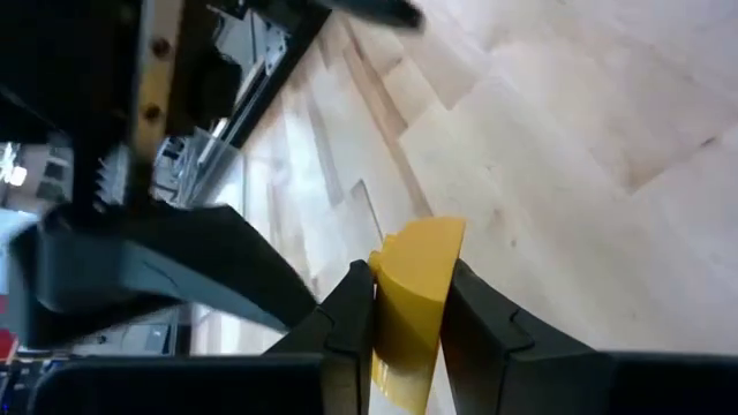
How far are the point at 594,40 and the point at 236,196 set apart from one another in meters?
0.44

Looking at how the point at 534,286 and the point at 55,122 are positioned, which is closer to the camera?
the point at 55,122

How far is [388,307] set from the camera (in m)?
0.09

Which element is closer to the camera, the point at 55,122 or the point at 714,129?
the point at 55,122

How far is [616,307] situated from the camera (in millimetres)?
144

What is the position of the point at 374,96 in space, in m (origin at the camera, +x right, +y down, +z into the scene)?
(0.001, -0.101, 0.328)

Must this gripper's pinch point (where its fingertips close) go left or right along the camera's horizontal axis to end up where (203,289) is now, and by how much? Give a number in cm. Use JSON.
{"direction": "left", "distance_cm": 5.5}

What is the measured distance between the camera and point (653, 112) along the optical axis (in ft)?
0.51

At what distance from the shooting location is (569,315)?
157 millimetres

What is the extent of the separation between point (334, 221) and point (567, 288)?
195 mm

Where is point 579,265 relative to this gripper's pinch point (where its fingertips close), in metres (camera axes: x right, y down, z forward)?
(0.079, 0.004, 0.050)

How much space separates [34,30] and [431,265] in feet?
0.40

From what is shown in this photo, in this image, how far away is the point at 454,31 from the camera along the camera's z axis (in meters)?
0.27

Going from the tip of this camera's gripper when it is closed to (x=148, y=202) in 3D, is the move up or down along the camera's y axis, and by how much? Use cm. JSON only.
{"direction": "up", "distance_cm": 2.2}

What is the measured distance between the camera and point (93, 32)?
104 millimetres

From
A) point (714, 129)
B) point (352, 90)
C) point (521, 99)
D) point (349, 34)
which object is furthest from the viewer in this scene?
point (349, 34)

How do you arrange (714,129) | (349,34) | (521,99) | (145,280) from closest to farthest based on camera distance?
(145,280), (714,129), (521,99), (349,34)

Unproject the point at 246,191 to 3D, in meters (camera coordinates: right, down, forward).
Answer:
(-0.169, -0.026, 0.500)

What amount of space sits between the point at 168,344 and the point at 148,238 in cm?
46.5

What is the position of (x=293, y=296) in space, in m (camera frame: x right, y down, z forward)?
(-0.022, 0.023, 0.102)

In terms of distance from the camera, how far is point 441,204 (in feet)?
0.76

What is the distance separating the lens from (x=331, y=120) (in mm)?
376

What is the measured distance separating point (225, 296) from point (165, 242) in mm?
28

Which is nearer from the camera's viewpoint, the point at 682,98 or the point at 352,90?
the point at 682,98

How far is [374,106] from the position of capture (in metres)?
0.32

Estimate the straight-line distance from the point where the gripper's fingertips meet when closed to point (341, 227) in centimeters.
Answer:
19.8

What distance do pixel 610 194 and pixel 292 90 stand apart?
410 mm
